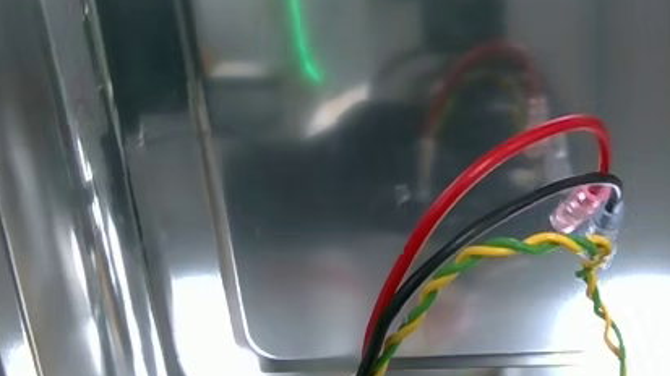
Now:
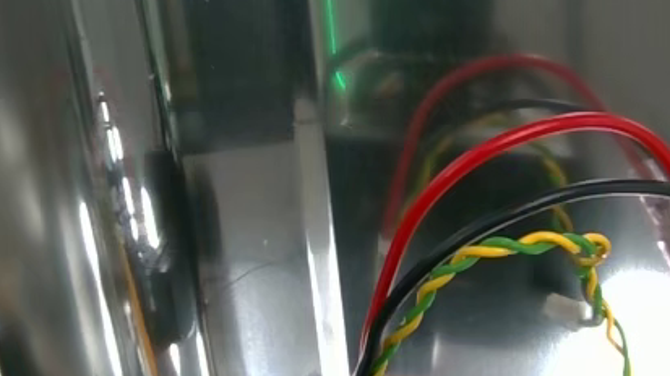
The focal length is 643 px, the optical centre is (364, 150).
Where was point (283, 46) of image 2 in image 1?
out of view
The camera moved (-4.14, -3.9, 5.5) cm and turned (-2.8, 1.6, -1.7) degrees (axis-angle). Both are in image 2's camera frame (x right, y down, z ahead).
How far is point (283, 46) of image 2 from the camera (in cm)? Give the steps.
Same point in image 1: out of view, so can't triangulate
Depth: about 10.8 cm
